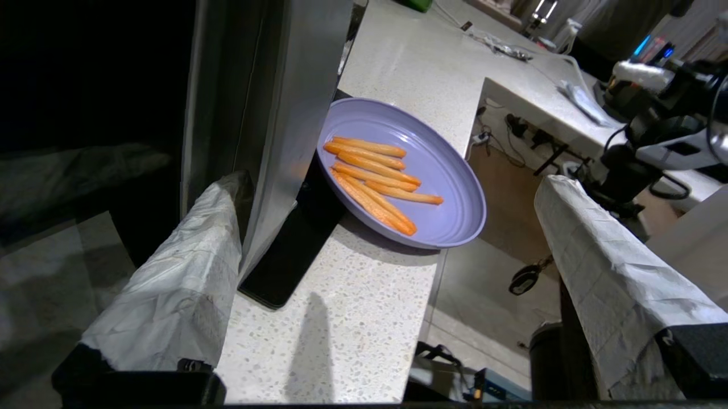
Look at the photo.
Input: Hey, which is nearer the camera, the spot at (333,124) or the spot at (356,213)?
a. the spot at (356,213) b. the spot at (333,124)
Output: a
